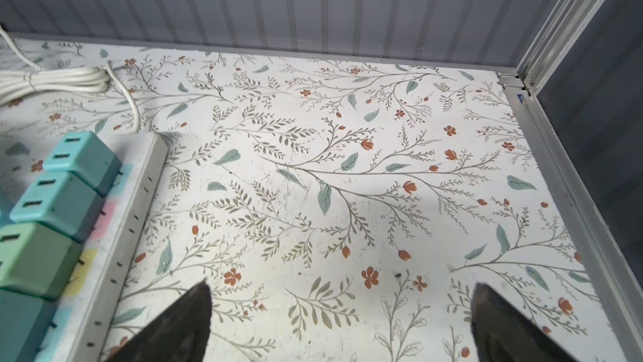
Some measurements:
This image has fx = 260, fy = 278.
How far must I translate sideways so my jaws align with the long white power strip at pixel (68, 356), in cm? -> left by 19.1 centimeters
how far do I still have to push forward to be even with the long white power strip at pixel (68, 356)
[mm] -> 43 millimeters
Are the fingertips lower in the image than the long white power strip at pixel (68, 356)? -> no
